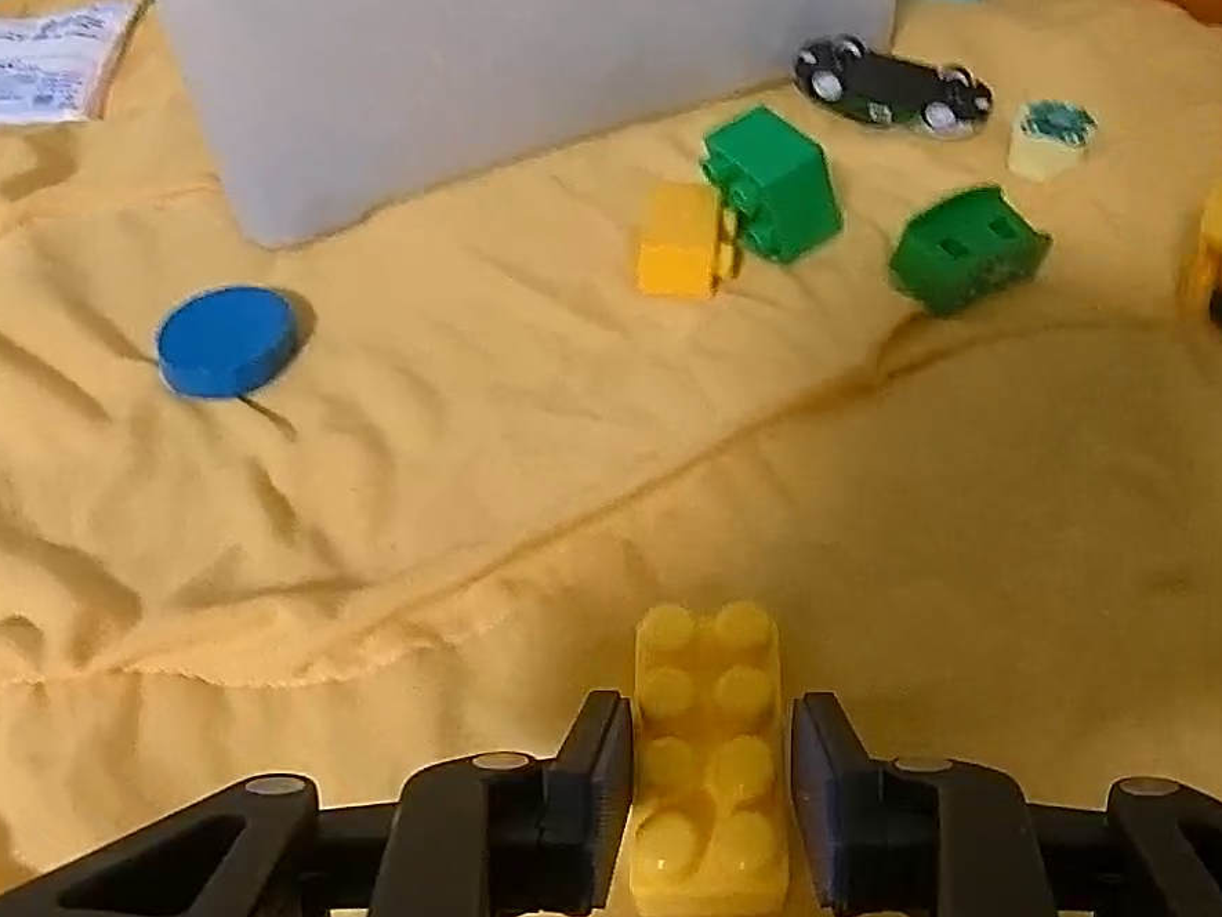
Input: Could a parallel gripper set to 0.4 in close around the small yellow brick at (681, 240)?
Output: No
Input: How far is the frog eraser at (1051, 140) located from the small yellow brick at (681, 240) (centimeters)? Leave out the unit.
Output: 12.1
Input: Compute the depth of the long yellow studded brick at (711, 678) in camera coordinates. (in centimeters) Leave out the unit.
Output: 14.6
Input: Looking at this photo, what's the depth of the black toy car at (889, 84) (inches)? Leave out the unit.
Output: 12.2
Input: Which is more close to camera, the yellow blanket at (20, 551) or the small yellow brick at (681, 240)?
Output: yellow blanket
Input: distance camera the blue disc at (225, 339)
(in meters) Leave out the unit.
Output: 0.244
